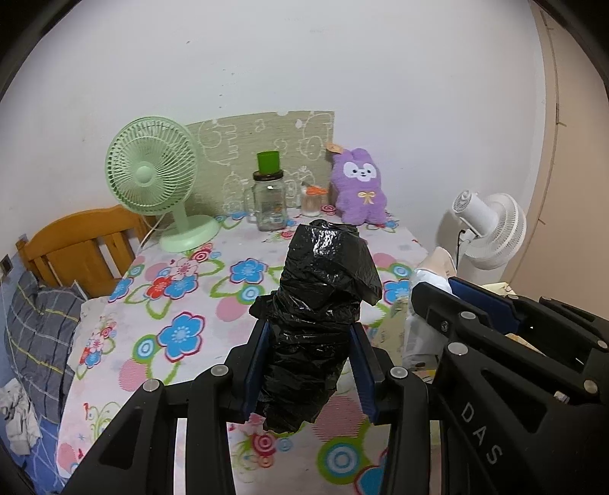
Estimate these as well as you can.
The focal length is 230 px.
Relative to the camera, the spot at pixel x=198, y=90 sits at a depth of 42.9 centimetres.
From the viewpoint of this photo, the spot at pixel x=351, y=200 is 54.9 centimetres away.
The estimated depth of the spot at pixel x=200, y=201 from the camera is 61.8 centimetres.
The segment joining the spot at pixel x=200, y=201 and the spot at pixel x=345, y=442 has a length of 66.6 centimetres.
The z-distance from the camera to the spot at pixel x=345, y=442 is 19.4 centimetres.
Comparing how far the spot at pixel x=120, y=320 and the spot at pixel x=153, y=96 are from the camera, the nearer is the spot at pixel x=120, y=320.
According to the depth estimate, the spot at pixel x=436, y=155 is 62.7 centimetres from the camera.
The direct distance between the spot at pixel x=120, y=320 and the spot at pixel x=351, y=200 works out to 56.7 centimetres.
